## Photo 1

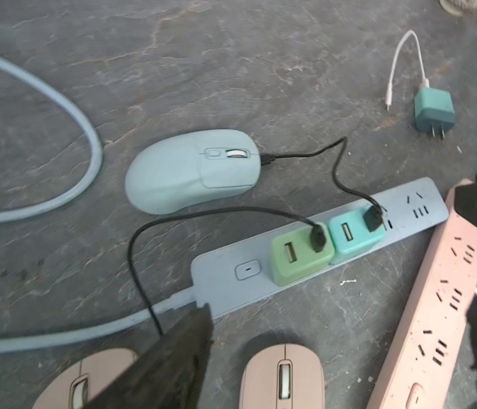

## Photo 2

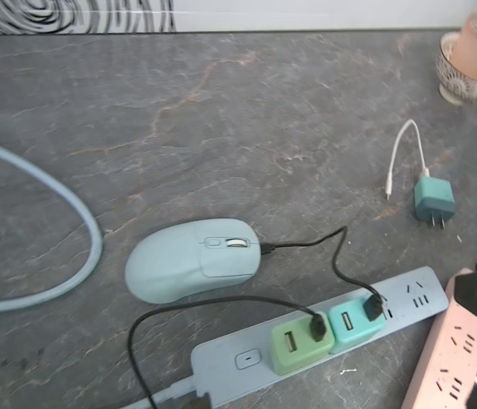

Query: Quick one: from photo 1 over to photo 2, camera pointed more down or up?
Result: up
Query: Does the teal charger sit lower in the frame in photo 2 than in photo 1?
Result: yes
